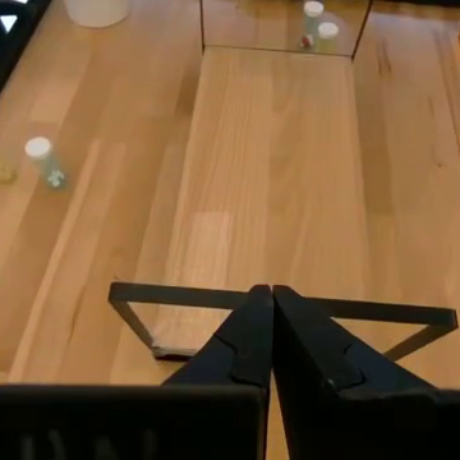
Approach-axis distance from fingertips to the small bottle at pixel 40,146, please. 344 millimetres
For the small bottle at pixel 40,146, what's the left/right correction for the gripper? left by 217 millimetres
